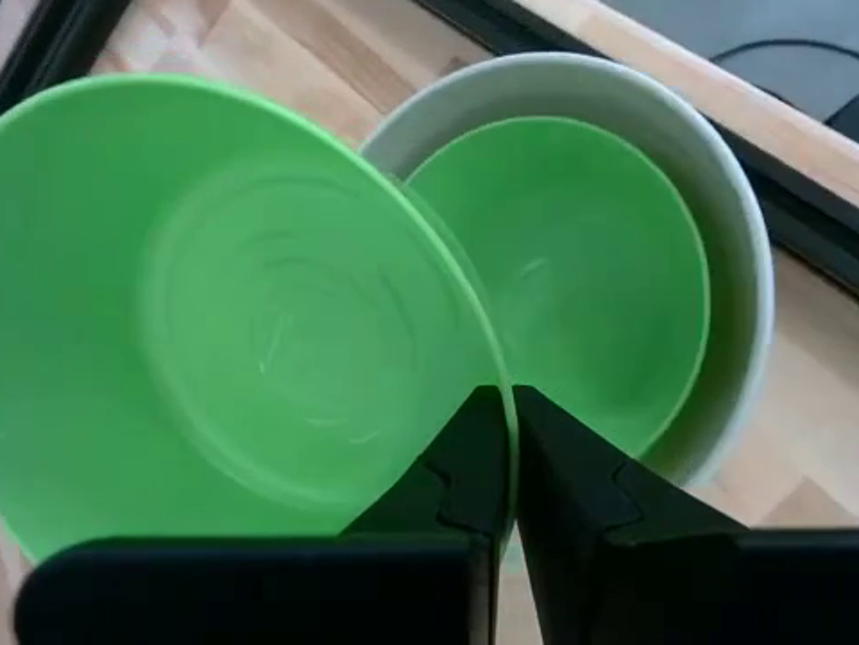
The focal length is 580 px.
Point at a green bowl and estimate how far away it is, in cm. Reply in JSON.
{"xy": [564, 214], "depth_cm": 20.9}
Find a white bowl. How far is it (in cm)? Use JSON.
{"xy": [548, 83], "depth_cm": 17.2}
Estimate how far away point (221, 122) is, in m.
0.113
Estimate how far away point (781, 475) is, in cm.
19.3
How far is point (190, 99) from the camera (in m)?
0.106
